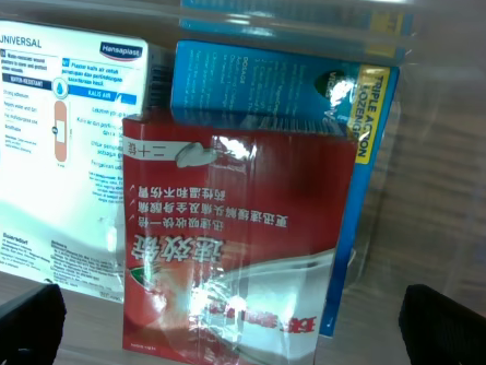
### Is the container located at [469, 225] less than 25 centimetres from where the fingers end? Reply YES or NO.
YES.

